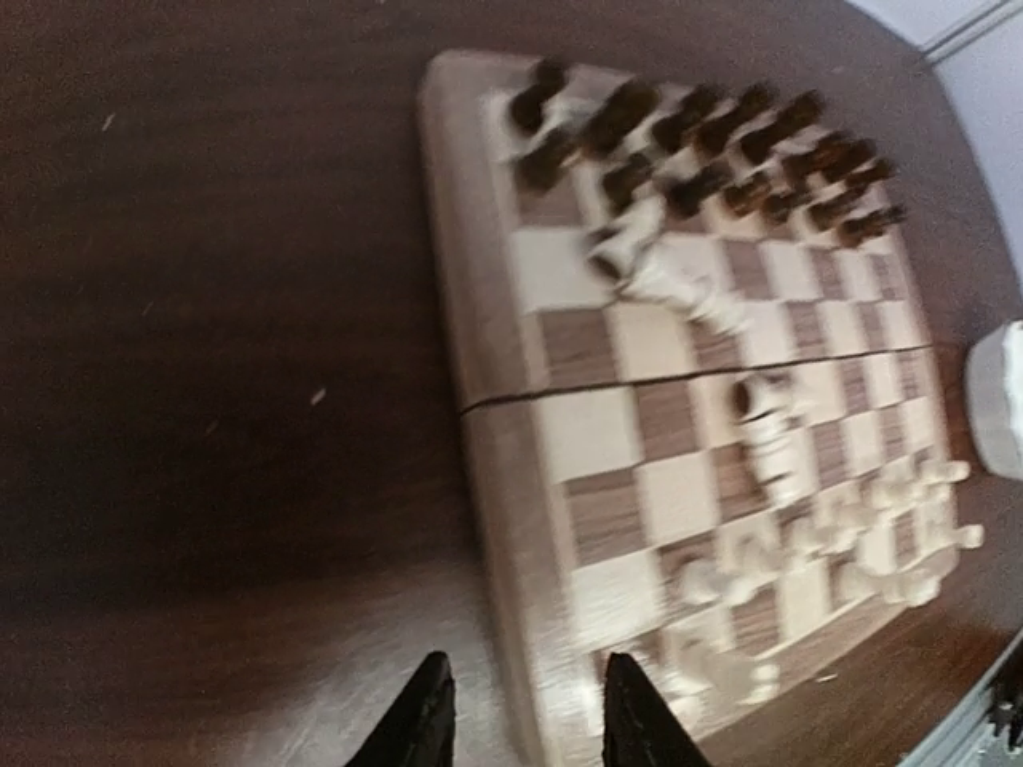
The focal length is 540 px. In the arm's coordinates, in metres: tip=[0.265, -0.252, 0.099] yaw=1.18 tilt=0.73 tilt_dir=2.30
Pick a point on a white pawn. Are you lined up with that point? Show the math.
White pawn: pixel (705, 584)
Going straight down, the gripper lands at: (437, 604)
Offset right in the picture ~ 0.094 m
Offset up in the picture ~ 0.004 m
Picture right, in the arm's axes = (cos(yaw), sin(yaw)) = (cos(1.18), sin(1.18)) = (0.381, 0.925)
Picture up, in the arm's axes = (-sin(yaw), cos(yaw)) = (-0.925, 0.381)
Move = offset right * picture right + offset up * picture up = 0.094 * (0.381, 0.925) + 0.004 * (-0.925, 0.381) = (0.032, 0.088) m
Goal = tip + move = (0.265, -0.252) + (0.032, 0.088) = (0.297, -0.164) m
Distance to move = sqrt(0.032**2 + 0.088**2) = 0.094 m
Lined up (within 0.02 m)? 0.094 >= 0.02, so no
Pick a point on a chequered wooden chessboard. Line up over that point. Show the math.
Chequered wooden chessboard: pixel (613, 478)
Going straight down, the gripper lands at: (437, 604)
Offset right in the picture ~ 0.054 m
Offset up in the picture ~ 0.044 m
Picture right, in the arm's axes = (cos(yaw), sin(yaw)) = (cos(1.18), sin(1.18)) = (0.381, 0.925)
Picture up, in the arm's axes = (-sin(yaw), cos(yaw)) = (-0.925, 0.381)
Move = offset right * picture right + offset up * picture up = 0.054 * (0.381, 0.925) + 0.044 * (-0.925, 0.381) = (-0.020, 0.067) m
Goal = tip + move = (0.265, -0.252) + (-0.020, 0.067) = (0.245, -0.185) m
Distance to move = sqrt((-0.020)**2 + 0.067**2) = 0.070 m
Already lined up (within 0.02 m)? 0.070 >= 0.02, so no
